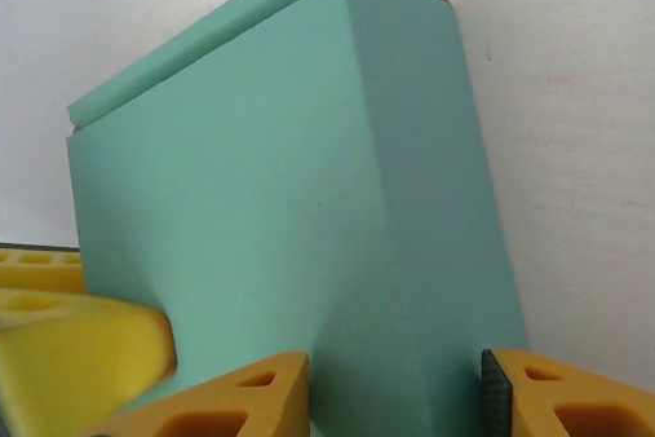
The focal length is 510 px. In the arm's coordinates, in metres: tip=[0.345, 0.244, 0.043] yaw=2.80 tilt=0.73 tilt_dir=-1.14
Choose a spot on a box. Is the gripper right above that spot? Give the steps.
Box: pixel (246, 164)
Where the gripper would land: (408, 380)
Offset right in the image ≈ -0.025 m
Offset up in the image ≈ 0.040 m
Image right, in the arm's axes = (cos(yaw), sin(yaw)) = (cos(2.80), sin(2.80)) = (-0.942, 0.335)
Image up, in the arm's axes = (-sin(yaw), cos(yaw)) = (-0.335, -0.942)
Move = offset right × image right + offset up × image up = -0.025 × (-0.942, 0.335) + 0.040 × (-0.335, -0.942) = (0.010, -0.046) m
Goal = tip + move = (0.345, 0.244) + (0.010, -0.046) = (0.355, 0.198) m
Distance to move = √(0.010² + (-0.046)²) = 0.047 m
Lined up (within 0.02 m)? 0.047 ≥ 0.02, so no
